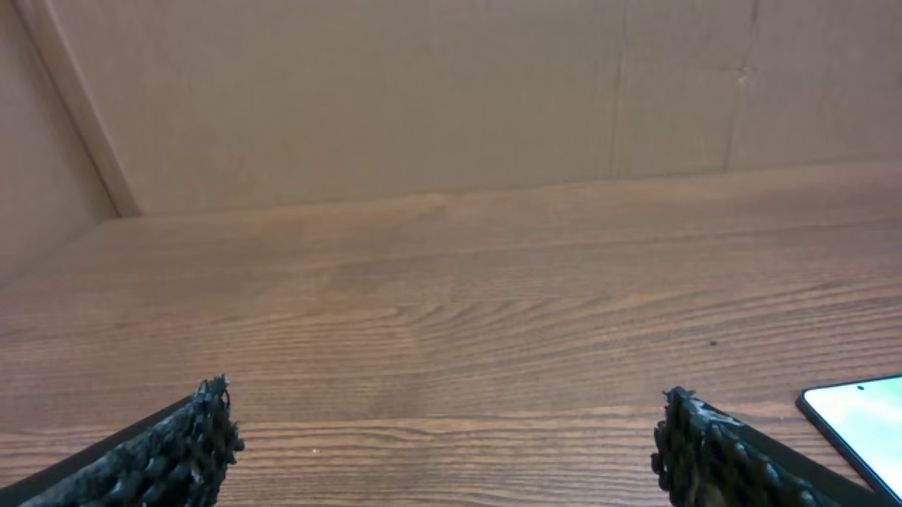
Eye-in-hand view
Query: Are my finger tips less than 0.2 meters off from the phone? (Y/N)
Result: N
